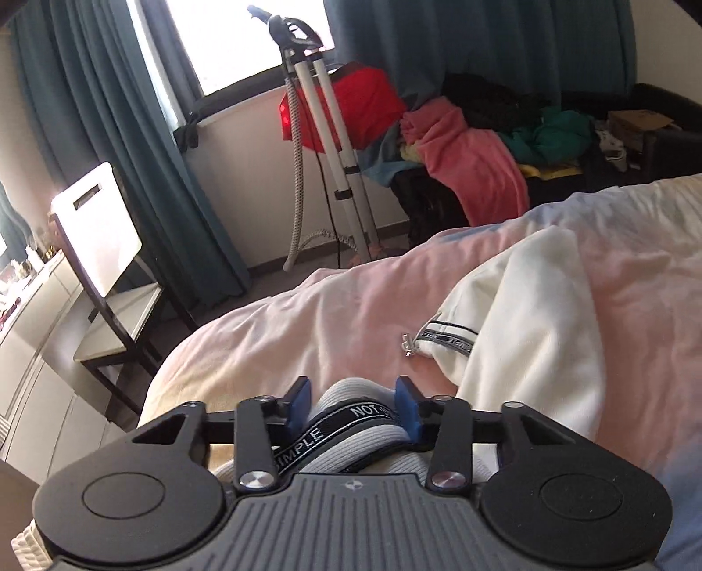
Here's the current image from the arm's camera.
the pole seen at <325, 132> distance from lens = 78.2 cm
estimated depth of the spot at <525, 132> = 82.8 cm
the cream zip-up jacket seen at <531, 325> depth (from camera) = 21.7 cm
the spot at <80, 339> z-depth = 113.2 cm
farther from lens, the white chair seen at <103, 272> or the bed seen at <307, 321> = the white chair
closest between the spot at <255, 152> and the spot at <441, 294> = the spot at <441, 294>
